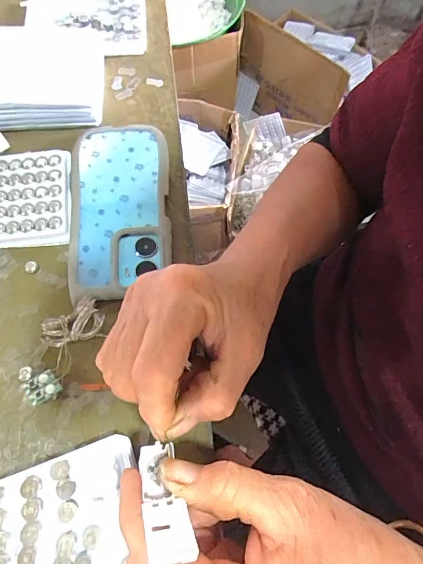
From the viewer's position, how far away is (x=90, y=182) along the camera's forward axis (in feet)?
1.088

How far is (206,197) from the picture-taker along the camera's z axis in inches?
34.86

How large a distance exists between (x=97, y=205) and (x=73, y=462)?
0.200 meters

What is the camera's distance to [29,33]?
37.8 cm

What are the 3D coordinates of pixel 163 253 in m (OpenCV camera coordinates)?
(-0.040, -0.023, 0.310)

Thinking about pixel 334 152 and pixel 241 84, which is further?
pixel 241 84

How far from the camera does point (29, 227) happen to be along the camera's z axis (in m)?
0.315

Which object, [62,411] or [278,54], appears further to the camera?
[278,54]

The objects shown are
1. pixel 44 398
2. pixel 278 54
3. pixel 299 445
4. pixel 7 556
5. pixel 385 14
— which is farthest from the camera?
pixel 385 14

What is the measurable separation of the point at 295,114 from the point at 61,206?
105.1 cm

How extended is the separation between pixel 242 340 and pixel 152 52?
36.8 cm

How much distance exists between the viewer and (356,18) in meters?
1.358

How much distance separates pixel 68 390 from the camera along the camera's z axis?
0.902 feet

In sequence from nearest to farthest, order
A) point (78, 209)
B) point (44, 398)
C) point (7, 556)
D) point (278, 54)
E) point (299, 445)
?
point (7, 556) < point (44, 398) < point (78, 209) < point (299, 445) < point (278, 54)

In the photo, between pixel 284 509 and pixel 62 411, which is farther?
pixel 62 411

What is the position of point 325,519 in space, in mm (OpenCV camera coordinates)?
(49, 102, 160)

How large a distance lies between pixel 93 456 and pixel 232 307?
0.140m

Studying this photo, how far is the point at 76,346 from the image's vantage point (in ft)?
0.934

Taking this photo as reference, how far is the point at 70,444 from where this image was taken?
263 millimetres

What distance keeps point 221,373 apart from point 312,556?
81 millimetres

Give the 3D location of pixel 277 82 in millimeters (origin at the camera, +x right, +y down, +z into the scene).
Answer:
(196, -588, 1103)

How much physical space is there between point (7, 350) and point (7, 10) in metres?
0.421

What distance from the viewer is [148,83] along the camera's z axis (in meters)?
0.388
